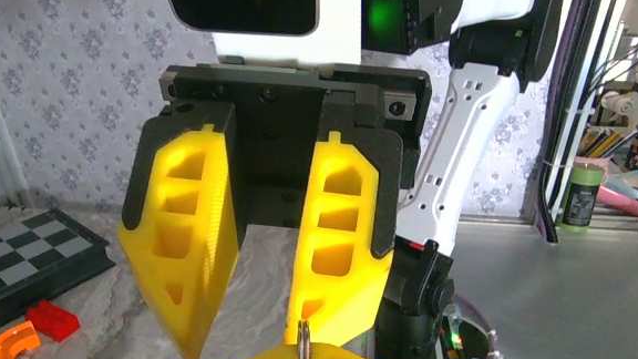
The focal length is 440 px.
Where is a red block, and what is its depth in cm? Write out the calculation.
Position in the image: (52, 320)
Edge pixels: (45, 334), (59, 307)
Size in pixels = sqrt((59 - 45)^2 + (334 - 307)^2) = 30 px
Actual size: about 3.6 cm
Depth = focal length * actual size / size in pixels = 440 * 3.6 / 30 = 52.8 cm
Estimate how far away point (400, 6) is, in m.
0.225
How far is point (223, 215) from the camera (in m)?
0.134
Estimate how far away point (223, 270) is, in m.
0.141
